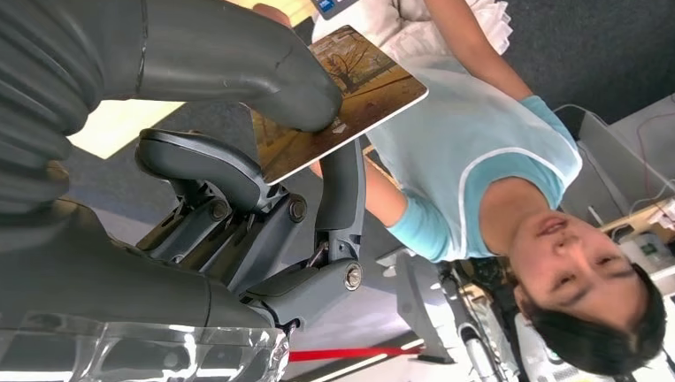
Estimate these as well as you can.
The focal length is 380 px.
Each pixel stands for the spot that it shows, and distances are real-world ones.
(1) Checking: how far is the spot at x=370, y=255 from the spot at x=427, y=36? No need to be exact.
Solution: Around 281 centimetres
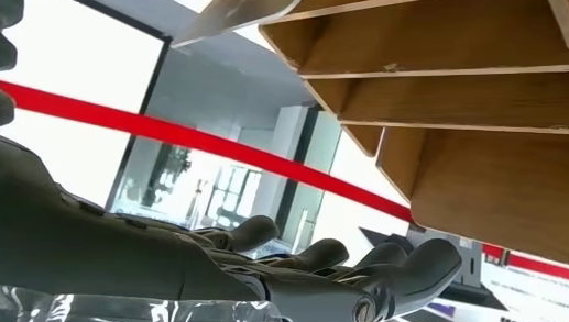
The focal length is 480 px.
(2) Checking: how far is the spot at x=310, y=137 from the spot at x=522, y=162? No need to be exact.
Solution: Around 377 centimetres
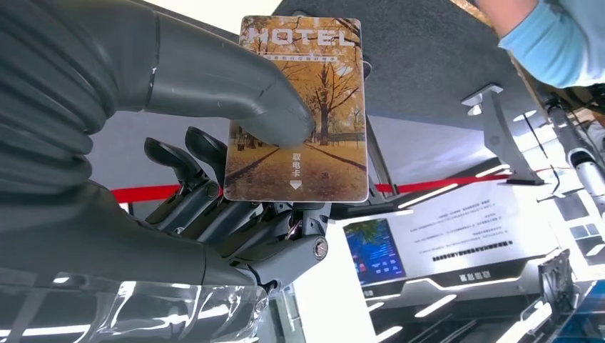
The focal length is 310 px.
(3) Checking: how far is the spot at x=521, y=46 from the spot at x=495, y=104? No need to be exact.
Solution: Around 300 centimetres
